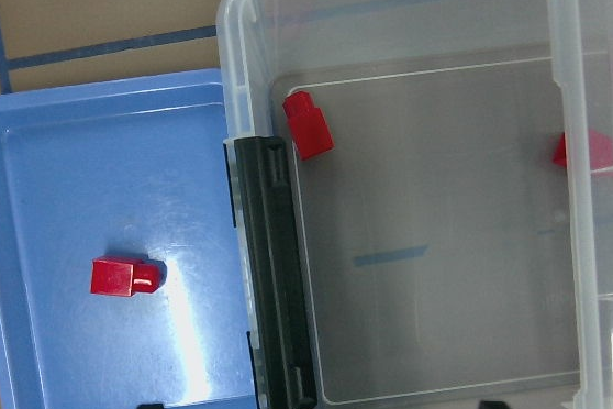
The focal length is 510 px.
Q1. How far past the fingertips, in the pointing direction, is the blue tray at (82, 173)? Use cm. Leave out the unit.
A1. 32.7

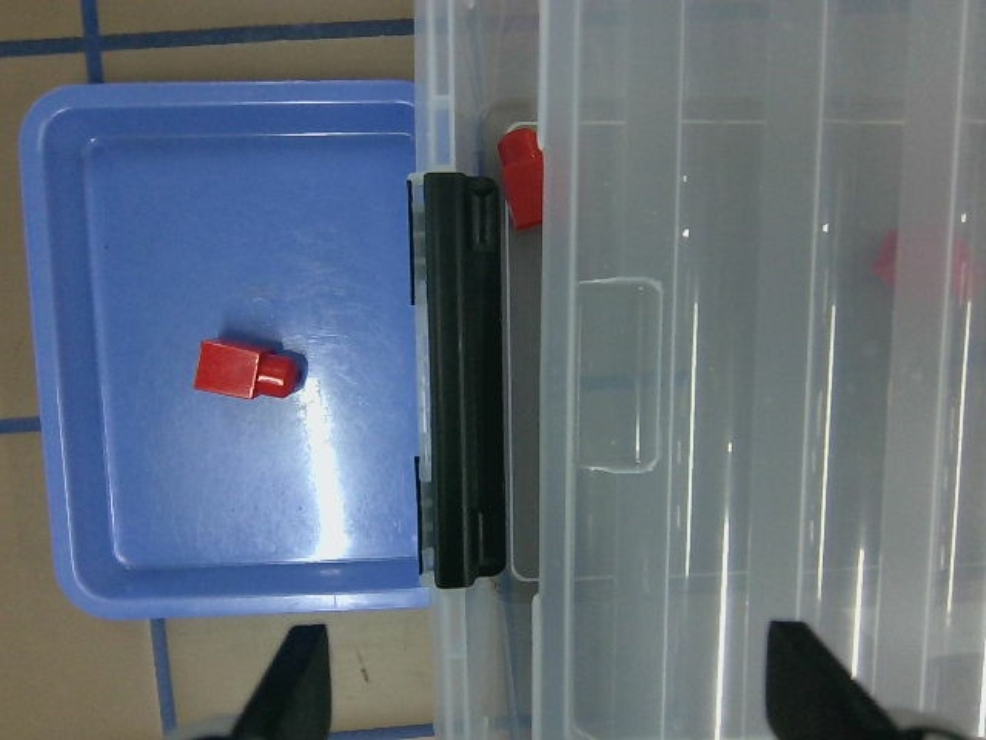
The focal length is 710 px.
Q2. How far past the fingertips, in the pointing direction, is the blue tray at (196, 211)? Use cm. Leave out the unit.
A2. 31.4

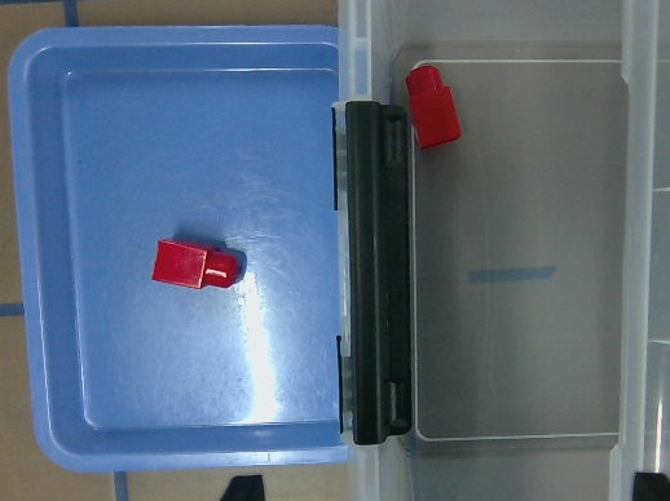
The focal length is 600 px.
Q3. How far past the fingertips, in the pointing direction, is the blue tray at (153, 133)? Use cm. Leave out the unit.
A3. 32.0

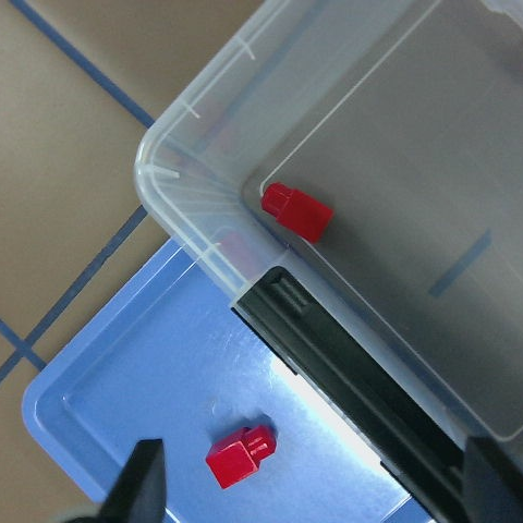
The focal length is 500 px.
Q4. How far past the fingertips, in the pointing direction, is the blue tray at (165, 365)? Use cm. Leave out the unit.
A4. 29.6

